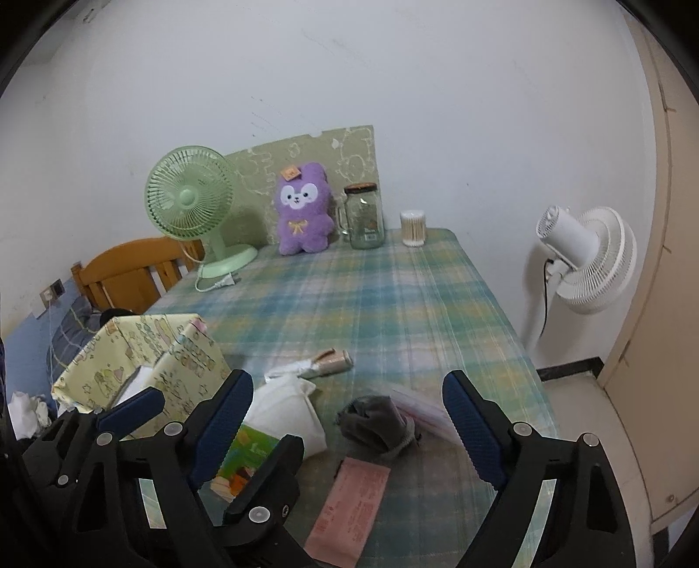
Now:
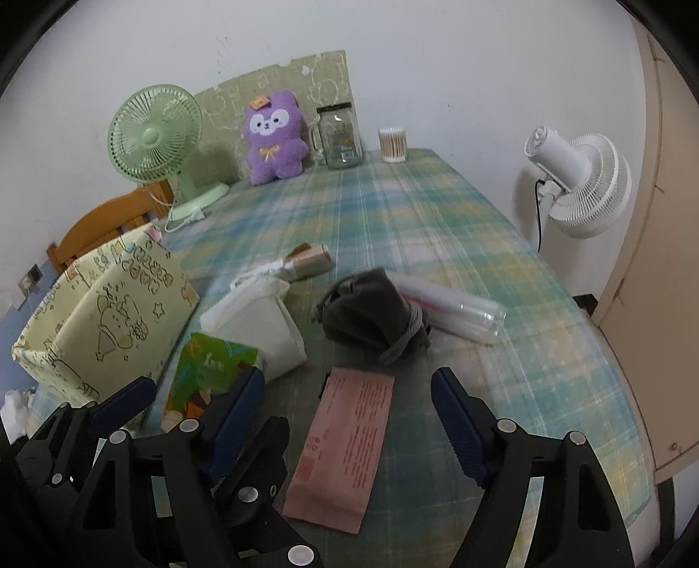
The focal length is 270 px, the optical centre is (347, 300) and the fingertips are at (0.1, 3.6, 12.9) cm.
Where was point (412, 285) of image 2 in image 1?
[411, 401]
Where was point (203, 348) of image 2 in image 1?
[250, 438]
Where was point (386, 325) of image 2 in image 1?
[387, 437]
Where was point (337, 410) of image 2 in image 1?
[346, 489]
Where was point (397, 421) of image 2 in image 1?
[389, 499]
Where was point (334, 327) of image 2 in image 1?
[349, 432]
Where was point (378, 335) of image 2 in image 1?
[381, 443]
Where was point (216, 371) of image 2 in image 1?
[260, 456]
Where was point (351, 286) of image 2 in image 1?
[364, 410]
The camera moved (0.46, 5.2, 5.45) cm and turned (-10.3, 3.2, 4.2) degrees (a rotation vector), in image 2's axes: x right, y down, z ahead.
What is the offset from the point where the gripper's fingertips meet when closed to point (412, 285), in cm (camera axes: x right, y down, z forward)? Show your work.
Same point in image 1: (411, 401)
Lens distortion: too large to triangulate
Estimated depth ~ 17.6 cm
Right of the camera = (x - centre x) * depth / focal length = (412 - 347) * 17.6 / 270 = 4.2 cm
Down from the camera = (y - centre y) * depth / focal length = (285 - 300) * 17.6 / 270 = -1.0 cm
Offset = (right, down, depth) - fingertips = (4.2, -1.0, 17.6) - (0.1, 3.6, 12.9) = (4.1, -4.6, 4.7) cm
Between the fingers? no
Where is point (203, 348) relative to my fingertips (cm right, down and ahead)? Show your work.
Same point in image 1: (250, 438)
Lens distortion: large, but it has little effect on this depth
Corrected for the turn = (250, 438) rotated by (10.3, -3.2, -4.2) degrees = (249, 390)
Parallax in x = 249 - 203 = 46 px
Pixels from centre = 249 - 347 = -98 px
Depth = (focal length * move right - pixels from centre * move ahead) / parallax = (270 * 0.46 - (-98) * 5.45) / 46 = (124.2 - (-534.1)) / 46 = 658.3 / 46 = 14.3 cm
Right of the camera ~ -8.6 cm
Down from the camera ~ 2.8 cm
Offset = (right, down, depth) - fingertips = (-8.6, 2.8, 14.3) - (0.1, 3.6, 12.9) = (-8.7, -0.8, 1.4) cm
Between the fingers? no
